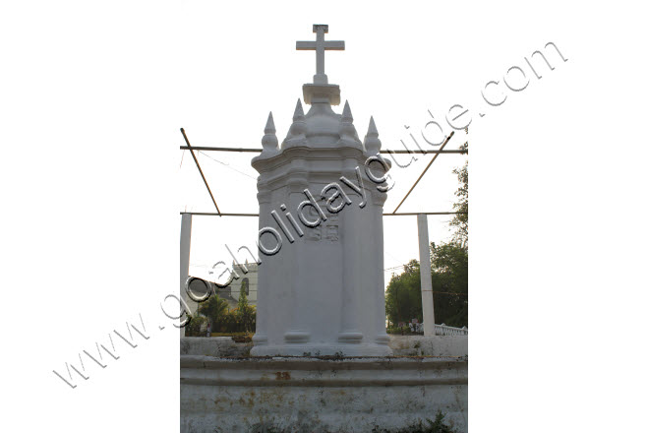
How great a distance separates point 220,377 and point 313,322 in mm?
1669

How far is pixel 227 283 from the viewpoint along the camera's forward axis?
813 cm

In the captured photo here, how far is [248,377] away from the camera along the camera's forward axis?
4.34m

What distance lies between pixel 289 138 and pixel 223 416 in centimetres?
351

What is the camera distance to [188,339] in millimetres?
7957

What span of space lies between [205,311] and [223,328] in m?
2.36

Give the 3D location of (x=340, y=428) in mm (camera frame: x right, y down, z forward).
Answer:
(139, 1811, 4160)

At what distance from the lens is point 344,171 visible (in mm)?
6148

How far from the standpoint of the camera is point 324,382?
4285 millimetres

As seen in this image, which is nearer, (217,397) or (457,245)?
(217,397)

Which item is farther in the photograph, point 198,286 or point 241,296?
point 241,296

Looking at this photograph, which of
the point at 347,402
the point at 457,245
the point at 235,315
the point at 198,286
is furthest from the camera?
the point at 235,315

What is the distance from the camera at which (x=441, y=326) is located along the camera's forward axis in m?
16.0

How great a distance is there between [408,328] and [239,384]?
120 ft

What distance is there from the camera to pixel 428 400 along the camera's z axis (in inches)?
174

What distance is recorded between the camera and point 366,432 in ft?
13.7

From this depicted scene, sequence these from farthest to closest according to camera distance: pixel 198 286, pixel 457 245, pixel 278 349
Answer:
pixel 457 245 → pixel 198 286 → pixel 278 349

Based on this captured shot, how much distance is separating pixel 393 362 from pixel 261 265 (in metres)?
2.70

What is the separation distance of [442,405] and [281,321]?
7.58 feet

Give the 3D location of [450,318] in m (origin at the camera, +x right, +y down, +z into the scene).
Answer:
(7.65, 6.16, 29.48)

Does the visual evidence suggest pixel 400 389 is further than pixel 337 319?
No

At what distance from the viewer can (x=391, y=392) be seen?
435 centimetres

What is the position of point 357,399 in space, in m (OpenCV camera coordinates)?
(0.29, 1.61, 4.29)
